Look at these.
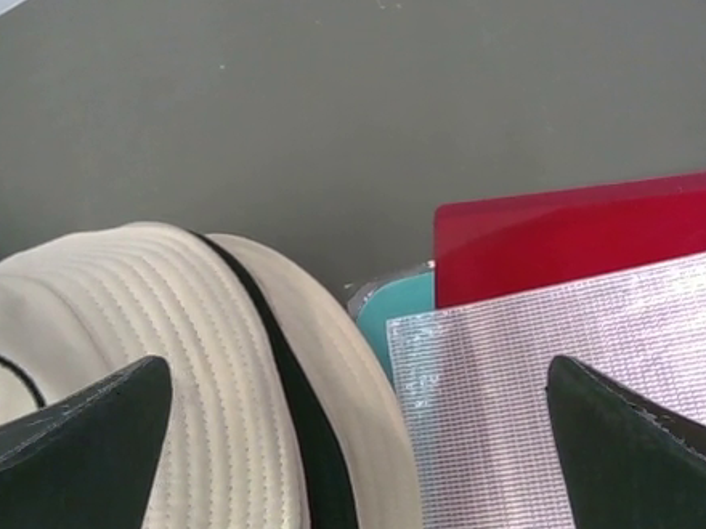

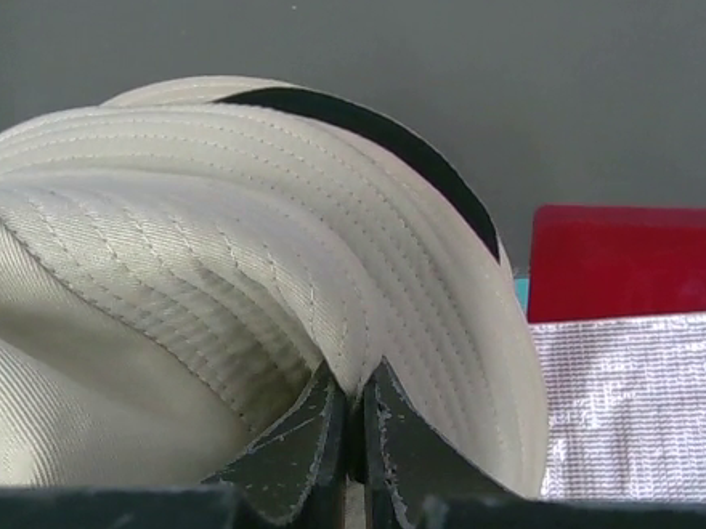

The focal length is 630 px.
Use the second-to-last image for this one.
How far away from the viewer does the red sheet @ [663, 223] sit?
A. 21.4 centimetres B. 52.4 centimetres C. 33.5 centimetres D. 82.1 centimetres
C. 33.5 centimetres
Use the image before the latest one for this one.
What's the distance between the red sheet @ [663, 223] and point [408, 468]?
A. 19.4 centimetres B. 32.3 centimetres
A. 19.4 centimetres
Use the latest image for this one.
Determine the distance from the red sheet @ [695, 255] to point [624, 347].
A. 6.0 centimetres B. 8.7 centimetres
A. 6.0 centimetres
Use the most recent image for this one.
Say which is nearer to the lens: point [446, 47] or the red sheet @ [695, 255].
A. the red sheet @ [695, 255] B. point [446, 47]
A. the red sheet @ [695, 255]
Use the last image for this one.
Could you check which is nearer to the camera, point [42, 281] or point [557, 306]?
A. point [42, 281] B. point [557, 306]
A. point [42, 281]
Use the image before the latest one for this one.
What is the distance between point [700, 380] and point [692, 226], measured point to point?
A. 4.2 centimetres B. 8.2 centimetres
B. 8.2 centimetres
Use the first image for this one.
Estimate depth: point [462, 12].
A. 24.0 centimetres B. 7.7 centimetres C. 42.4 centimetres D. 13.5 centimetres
C. 42.4 centimetres
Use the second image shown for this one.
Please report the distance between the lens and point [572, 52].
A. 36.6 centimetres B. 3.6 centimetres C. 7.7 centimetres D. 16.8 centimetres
A. 36.6 centimetres
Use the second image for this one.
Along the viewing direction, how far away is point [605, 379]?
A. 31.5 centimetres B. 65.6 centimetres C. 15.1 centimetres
A. 31.5 centimetres
